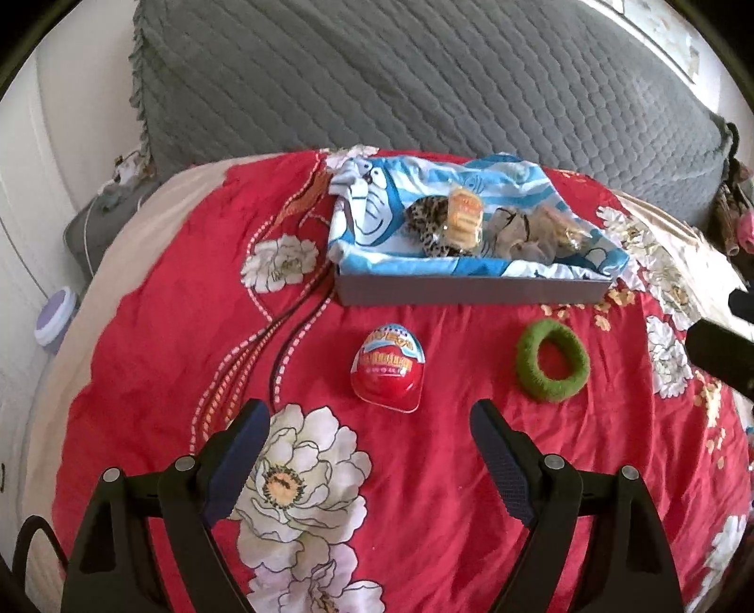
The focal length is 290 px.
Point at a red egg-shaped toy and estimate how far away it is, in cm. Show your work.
Location: (388, 368)
Edge pixels: (379, 405), (403, 326)
Size in the image = √((403 - 379)² + (405 - 326)²) = 83 px
Physical size ≈ 6.0 cm
Depth = focal length · physical size / size in the image = 290 · 6.0 / 83 = 21.0 cm
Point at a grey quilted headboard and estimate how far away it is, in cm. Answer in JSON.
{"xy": [401, 76], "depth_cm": 43.0}
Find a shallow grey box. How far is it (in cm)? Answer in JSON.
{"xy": [471, 290], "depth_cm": 25.3}
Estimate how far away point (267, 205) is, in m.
0.361
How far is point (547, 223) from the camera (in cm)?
26.9
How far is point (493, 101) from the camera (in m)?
0.458
